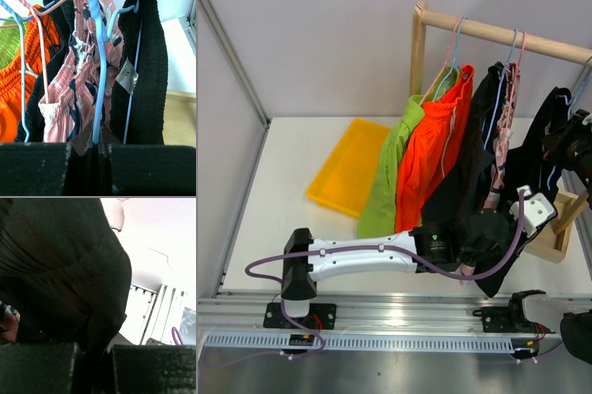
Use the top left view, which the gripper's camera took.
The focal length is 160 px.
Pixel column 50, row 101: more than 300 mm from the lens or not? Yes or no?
No.
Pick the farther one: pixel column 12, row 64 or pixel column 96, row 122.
Pixel column 12, row 64.
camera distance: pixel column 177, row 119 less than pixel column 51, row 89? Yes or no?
No.
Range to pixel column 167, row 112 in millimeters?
559 mm.
